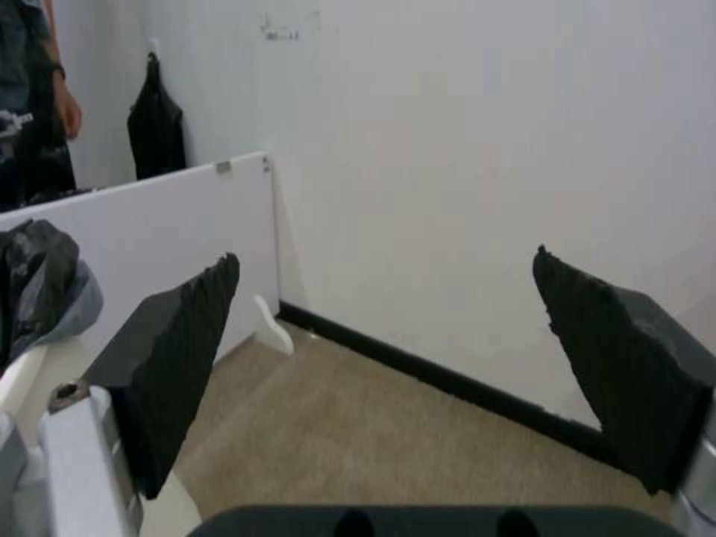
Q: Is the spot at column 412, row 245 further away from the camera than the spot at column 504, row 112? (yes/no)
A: Yes.
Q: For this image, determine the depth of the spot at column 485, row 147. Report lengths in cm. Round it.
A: Its depth is about 79 centimetres.
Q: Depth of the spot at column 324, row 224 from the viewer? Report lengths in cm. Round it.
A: The spot at column 324, row 224 sits about 106 centimetres away.
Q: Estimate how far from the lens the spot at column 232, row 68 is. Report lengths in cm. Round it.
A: The camera is 109 centimetres from the spot at column 232, row 68.
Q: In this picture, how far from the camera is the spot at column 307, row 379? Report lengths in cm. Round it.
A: That's 100 centimetres.
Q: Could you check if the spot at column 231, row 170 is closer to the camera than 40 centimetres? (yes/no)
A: No.
